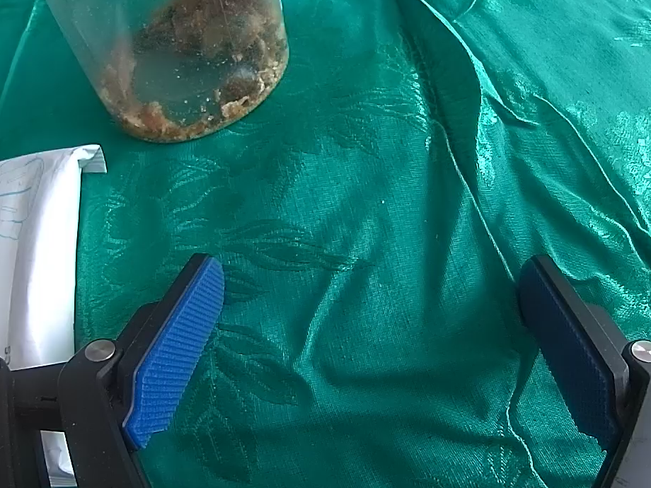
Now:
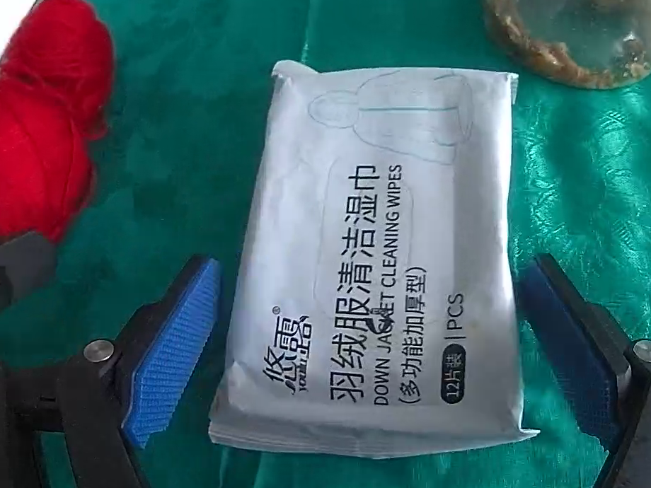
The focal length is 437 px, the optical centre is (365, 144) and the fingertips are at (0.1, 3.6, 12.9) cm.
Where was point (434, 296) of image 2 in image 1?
out of view
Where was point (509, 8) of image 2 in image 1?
[109, 82]
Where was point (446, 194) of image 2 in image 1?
[11, 264]
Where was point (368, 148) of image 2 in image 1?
out of view
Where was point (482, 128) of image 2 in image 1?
[38, 203]
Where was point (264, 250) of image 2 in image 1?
out of view
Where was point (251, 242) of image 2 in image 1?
out of view
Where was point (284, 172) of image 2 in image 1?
out of view
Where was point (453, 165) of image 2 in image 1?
[18, 239]
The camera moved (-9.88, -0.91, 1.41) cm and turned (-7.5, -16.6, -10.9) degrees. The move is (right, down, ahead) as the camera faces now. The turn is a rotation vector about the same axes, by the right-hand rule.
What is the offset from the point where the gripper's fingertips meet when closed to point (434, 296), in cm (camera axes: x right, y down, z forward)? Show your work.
Match in image 1: out of view, so can't triangulate
Depth ~ 9.9 cm
Right of the camera ~ 1.7 cm
Down from the camera ~ 3.6 cm
From the fingertips = (right, down, depth) - fingertips = (1.7, 3.6, 9.9) - (0.1, 3.6, 12.9) = (1.6, 0.0, -3.0) cm
Between the fingers? maybe
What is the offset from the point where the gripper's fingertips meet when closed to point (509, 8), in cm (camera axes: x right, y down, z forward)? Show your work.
Match in image 1: (109, 82)
Lens distortion: too large to triangulate
Depth ~ 14.4 cm
Right of the camera ~ 5.1 cm
Down from the camera ~ -4.8 cm
From the fingertips = (right, down, depth) - fingertips = (5.1, -4.8, 14.4) - (0.1, 3.6, 12.9) = (5.0, -8.4, 1.5) cm
Between the fingers? no
